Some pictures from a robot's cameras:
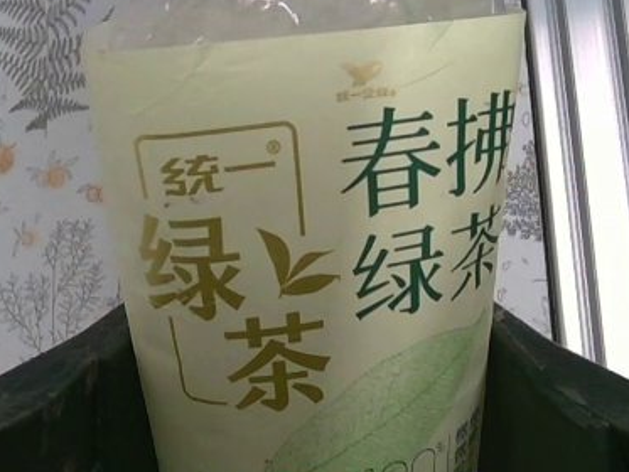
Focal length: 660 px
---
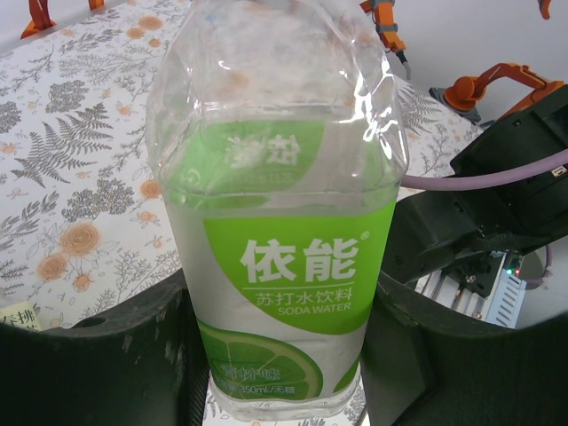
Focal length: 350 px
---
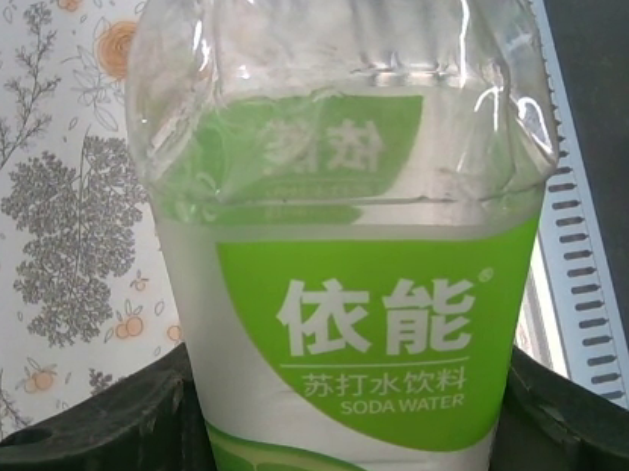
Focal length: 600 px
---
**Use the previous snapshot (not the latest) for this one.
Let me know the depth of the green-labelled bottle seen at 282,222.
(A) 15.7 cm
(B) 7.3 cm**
(B) 7.3 cm

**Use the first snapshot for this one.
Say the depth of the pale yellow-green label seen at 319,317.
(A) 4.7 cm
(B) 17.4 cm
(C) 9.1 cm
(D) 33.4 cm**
(C) 9.1 cm

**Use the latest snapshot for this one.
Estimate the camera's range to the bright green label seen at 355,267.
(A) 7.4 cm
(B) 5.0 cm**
(A) 7.4 cm

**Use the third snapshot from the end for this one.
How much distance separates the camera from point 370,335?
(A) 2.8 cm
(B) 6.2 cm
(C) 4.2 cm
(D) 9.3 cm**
(D) 9.3 cm

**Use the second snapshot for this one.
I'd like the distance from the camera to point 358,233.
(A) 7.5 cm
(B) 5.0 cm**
(A) 7.5 cm

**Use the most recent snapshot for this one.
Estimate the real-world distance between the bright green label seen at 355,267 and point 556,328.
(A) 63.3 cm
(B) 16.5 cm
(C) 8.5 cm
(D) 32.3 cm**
(D) 32.3 cm

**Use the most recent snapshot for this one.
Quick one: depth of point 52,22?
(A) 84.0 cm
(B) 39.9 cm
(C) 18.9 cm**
(B) 39.9 cm

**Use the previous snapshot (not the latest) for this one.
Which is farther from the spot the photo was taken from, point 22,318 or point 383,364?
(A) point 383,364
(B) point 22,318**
(B) point 22,318

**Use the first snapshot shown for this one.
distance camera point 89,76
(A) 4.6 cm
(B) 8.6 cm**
(B) 8.6 cm

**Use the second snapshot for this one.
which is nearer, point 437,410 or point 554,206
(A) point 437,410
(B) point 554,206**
(A) point 437,410

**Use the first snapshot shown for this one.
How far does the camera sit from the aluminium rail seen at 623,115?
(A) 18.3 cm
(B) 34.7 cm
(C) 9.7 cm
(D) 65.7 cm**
(B) 34.7 cm

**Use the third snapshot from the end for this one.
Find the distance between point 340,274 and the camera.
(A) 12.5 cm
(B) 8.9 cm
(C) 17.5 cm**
(B) 8.9 cm

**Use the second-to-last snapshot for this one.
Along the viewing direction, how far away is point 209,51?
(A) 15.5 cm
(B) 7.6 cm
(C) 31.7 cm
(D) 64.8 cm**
(B) 7.6 cm

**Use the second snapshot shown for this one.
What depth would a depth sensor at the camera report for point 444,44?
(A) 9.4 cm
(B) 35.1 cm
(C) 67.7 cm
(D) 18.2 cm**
(C) 67.7 cm

